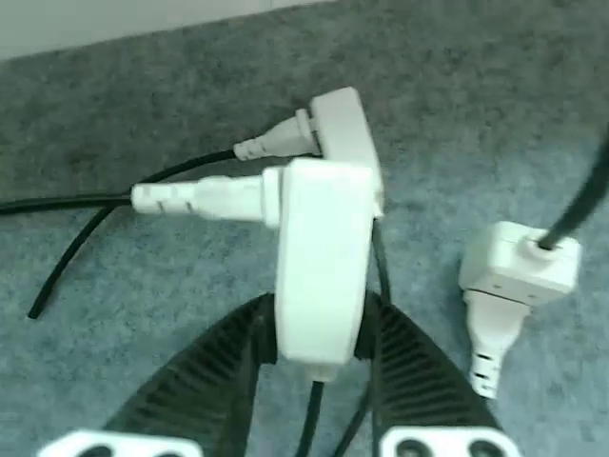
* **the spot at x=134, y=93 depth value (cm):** 24
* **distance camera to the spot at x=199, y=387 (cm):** 9
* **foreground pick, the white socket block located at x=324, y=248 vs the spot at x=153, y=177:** white socket block located at x=324, y=248
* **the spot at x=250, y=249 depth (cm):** 21
